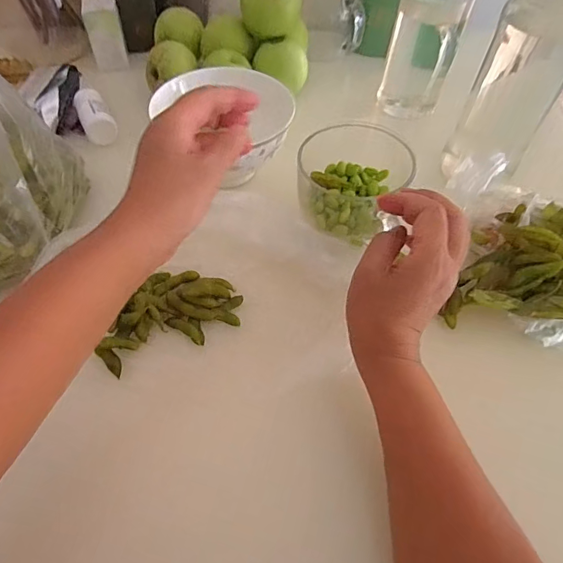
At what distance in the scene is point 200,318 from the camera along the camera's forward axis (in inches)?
14.74

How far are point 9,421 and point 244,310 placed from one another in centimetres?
22.1

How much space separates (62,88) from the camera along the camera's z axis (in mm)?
546

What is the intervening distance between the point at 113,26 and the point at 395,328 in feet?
1.959

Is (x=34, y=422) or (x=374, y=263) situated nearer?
(x=34, y=422)

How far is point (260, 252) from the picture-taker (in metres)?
0.418

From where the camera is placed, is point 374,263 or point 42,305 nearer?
point 42,305

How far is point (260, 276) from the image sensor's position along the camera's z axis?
40.8cm

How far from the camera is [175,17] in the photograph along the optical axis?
61.0cm

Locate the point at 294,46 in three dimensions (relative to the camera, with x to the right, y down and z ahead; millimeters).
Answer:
(12, -301, 599)

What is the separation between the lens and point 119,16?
64.3 cm

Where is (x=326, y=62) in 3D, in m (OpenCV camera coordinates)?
(0.063, -0.328, 0.701)

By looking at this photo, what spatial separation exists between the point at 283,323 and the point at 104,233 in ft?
0.621

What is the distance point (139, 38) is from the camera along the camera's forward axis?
0.672m

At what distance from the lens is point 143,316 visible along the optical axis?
363 mm

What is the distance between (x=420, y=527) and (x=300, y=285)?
0.723 ft

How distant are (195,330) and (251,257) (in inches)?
3.73

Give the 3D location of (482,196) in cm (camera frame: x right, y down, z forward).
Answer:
(19.8, -8.0, 45.3)

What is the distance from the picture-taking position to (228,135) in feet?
0.939

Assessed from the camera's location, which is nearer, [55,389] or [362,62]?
[55,389]

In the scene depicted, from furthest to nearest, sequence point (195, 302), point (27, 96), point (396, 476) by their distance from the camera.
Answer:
point (27, 96) → point (195, 302) → point (396, 476)

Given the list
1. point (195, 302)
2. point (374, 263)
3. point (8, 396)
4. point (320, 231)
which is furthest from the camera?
point (320, 231)

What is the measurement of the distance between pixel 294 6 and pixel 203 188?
41.6cm
